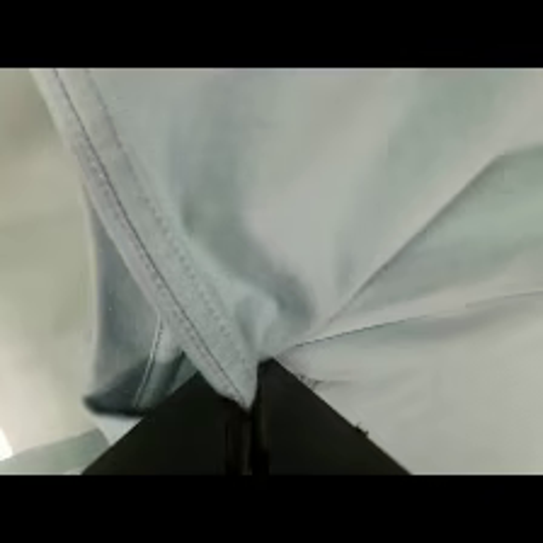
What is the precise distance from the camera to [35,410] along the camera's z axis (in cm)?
19.3

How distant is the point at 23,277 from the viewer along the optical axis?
0.560 ft

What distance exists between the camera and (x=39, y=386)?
18.8 centimetres

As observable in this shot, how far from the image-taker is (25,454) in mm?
197

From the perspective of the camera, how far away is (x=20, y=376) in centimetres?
18.6
